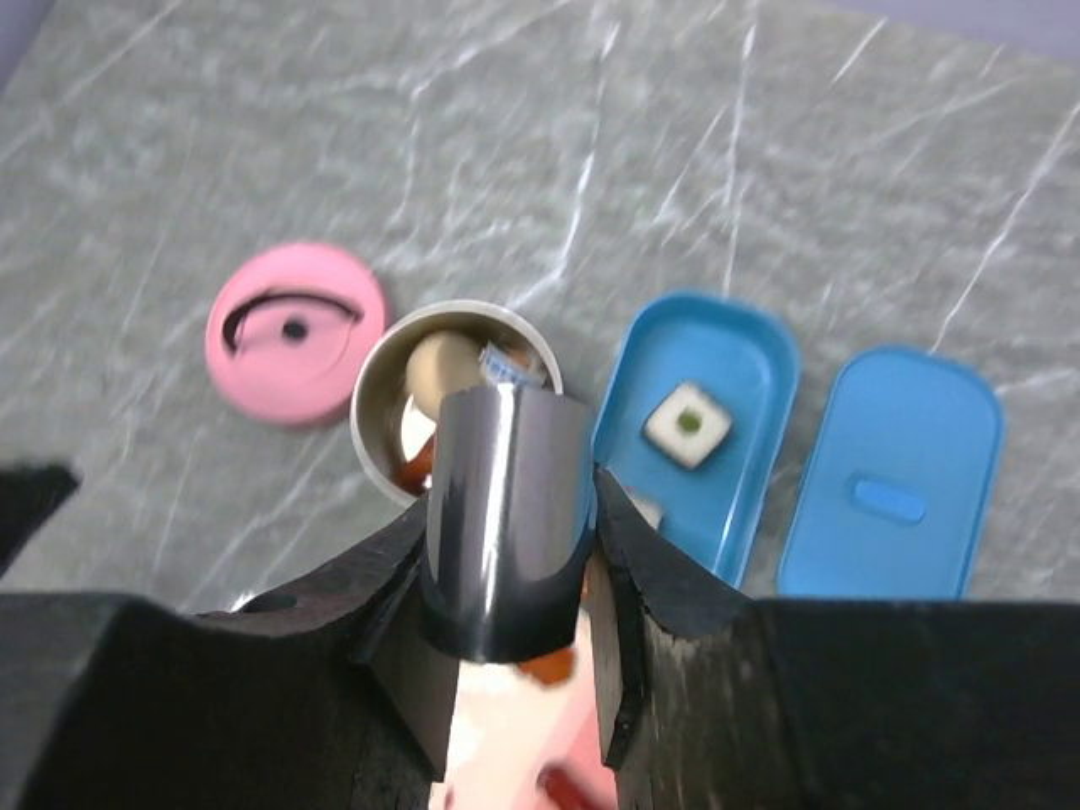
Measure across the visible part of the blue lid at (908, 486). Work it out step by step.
Physical size ≈ 10.3 cm
Opposite edges: (808, 462), (985, 505)
Size in the image = √((985 − 808)² + (505 − 462)²) = 182 px
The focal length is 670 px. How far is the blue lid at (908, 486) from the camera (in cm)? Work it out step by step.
Distance from the camera = focal length × physical size ÷ size in the image = 670 × 10.3 ÷ 182 = 37.9 cm
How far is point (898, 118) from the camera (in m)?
0.454
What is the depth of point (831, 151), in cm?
45.2
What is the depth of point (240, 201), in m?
0.479
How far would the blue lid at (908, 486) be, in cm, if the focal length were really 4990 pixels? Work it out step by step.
Distance from the camera = focal length × physical size ÷ size in the image = 4990 × 10.3 ÷ 182 = 282.4 cm
